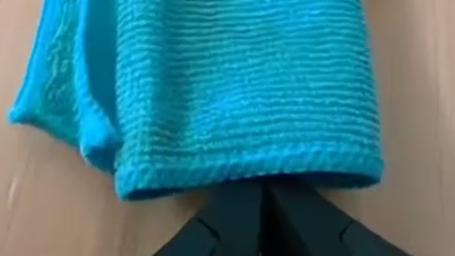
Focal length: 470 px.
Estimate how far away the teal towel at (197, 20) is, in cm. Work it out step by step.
True size ≈ 7.1 cm
Edges: (42, 20), (364, 20)
Apparent size = 364 - 42 = 322 px
Depth = focal length * true size / apparent size = 470 * 7.1 / 322 = 10.4 cm
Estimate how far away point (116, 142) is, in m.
0.089
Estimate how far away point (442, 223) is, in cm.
10.0
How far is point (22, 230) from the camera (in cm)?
9.5
